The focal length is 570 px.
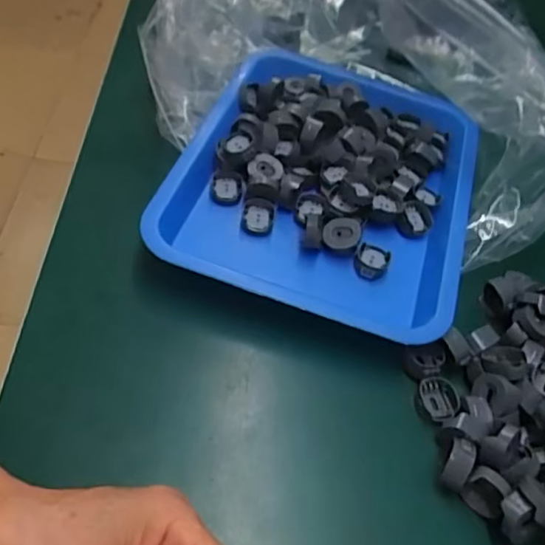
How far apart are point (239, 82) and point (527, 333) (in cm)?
31.6

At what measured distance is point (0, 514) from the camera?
0.229m

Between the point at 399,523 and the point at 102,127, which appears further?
the point at 102,127

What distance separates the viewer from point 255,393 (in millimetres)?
372

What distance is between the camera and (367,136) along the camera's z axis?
0.490m

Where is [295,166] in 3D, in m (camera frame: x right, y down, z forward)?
(0.019, -0.087, 0.471)

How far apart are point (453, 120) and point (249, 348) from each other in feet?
0.964

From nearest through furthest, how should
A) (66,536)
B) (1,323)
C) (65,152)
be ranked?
(66,536) < (1,323) < (65,152)

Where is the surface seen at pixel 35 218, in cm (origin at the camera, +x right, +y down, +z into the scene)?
(-56.1, -12.9, 135.5)

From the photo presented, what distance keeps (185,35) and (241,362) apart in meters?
0.309

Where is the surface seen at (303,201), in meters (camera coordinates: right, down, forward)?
(0.024, -0.056, 0.455)

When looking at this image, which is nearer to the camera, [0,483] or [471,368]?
[0,483]

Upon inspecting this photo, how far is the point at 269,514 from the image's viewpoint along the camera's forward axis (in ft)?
1.070

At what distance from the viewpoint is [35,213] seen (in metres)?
1.371

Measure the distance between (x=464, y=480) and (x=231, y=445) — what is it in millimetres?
138

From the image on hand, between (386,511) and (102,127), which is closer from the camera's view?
(386,511)

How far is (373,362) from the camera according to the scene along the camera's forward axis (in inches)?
15.21

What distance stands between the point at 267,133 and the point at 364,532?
0.980 feet

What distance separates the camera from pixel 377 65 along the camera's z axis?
598 millimetres

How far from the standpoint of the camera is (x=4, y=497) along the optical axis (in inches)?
9.32

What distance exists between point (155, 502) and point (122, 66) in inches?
15.39

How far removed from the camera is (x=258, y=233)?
43.7cm

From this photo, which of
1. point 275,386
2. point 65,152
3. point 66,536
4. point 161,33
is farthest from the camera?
point 65,152
